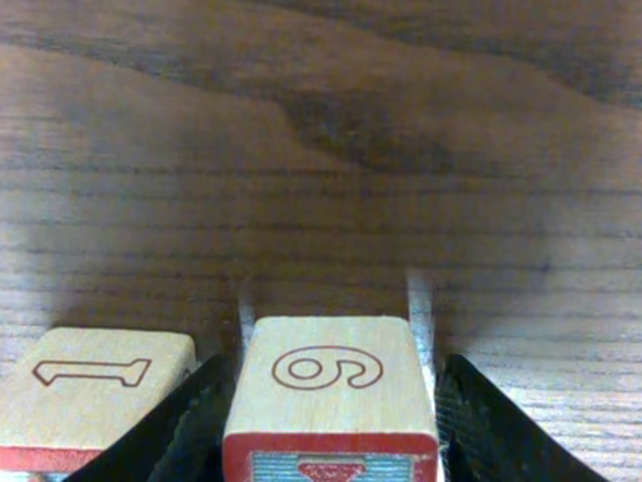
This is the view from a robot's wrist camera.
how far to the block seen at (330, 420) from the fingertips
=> It measures 0.025 m.
